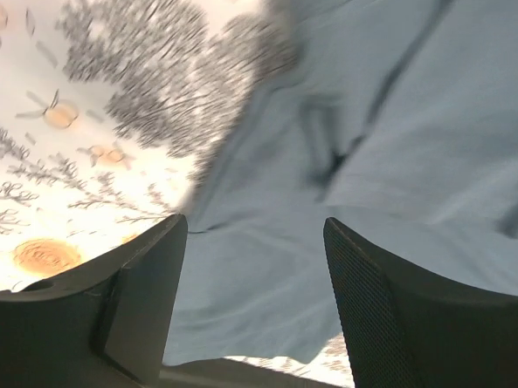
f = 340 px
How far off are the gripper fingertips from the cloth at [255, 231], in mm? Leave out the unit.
74
